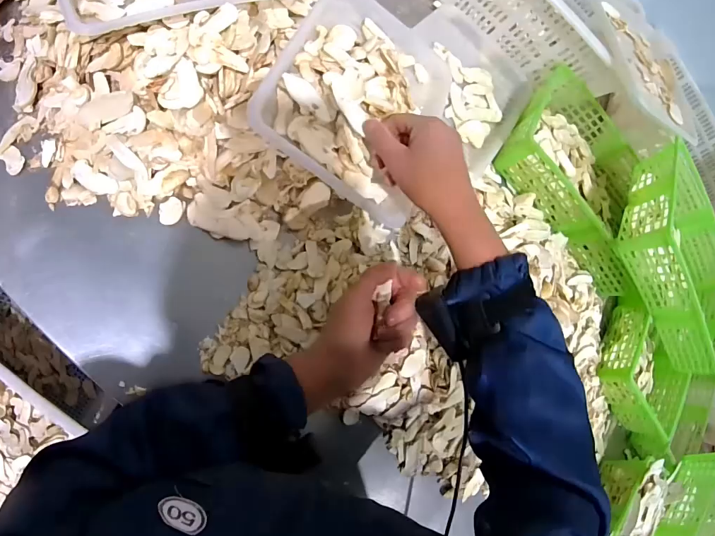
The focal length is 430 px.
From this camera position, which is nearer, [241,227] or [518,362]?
[518,362]

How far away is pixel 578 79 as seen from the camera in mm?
581

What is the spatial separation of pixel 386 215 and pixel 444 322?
14.1 cm

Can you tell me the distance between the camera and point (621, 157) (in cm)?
64.3

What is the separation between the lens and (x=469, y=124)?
22.84 inches

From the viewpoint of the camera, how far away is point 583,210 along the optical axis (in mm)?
537

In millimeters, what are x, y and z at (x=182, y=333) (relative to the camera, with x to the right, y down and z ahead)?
(-170, 67, 399)

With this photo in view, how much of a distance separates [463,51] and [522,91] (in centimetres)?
12.9

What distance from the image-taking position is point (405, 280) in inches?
15.74

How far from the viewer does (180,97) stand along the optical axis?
0.366 m

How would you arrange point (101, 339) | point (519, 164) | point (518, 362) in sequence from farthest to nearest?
point (519, 164) > point (101, 339) > point (518, 362)

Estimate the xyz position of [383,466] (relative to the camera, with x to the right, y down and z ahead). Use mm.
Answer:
(37, 230, 464)

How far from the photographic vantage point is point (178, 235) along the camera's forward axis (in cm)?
41.1

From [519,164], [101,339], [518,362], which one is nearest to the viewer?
[518,362]

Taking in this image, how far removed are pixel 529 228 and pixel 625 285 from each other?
216 mm

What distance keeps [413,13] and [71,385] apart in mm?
1091

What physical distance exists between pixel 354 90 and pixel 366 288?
0.625 ft

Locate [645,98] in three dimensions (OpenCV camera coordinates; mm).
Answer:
(450, -234, 510)

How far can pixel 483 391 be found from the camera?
1.102ft

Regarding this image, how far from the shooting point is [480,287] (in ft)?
1.091

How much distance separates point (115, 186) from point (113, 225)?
40 mm
